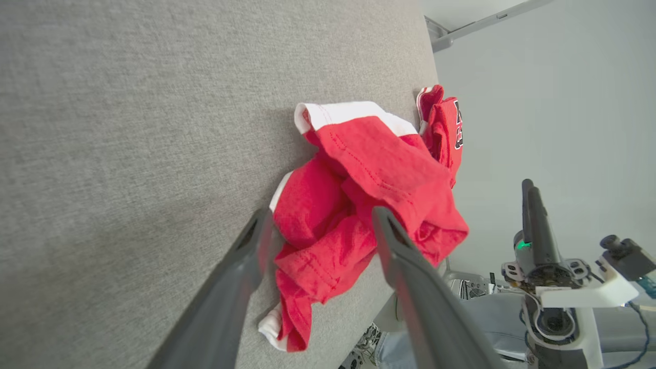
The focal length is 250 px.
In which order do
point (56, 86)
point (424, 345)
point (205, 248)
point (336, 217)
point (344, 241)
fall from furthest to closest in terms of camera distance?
point (336, 217) > point (344, 241) > point (205, 248) > point (56, 86) > point (424, 345)

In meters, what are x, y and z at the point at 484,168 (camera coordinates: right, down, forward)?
(0.648, -0.119, 1.032)

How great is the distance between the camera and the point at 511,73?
96.0 cm

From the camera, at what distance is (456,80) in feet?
3.554

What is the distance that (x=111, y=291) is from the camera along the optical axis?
107 mm

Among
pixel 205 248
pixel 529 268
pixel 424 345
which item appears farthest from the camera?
pixel 529 268

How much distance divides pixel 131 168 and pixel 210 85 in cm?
6.8

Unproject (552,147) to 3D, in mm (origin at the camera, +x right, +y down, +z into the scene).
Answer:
(829, -182, 900)

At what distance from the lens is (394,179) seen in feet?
0.530

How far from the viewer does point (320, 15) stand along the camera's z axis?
0.246 meters

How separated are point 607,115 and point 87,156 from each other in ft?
4.139

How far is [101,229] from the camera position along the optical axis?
4.17 inches

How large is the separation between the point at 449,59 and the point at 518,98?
1.101 ft

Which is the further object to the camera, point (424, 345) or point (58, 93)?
point (58, 93)

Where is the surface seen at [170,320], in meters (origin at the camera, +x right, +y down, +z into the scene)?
(-0.081, 0.064, 0.126)

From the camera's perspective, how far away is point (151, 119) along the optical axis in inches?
4.88

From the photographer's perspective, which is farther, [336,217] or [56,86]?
[336,217]

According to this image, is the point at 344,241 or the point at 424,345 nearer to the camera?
the point at 424,345

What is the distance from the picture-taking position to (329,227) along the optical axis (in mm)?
176

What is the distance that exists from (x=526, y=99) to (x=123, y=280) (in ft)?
4.142

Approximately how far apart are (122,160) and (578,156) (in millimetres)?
1228

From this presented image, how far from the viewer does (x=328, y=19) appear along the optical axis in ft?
0.841

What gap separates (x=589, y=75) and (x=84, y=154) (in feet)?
4.276
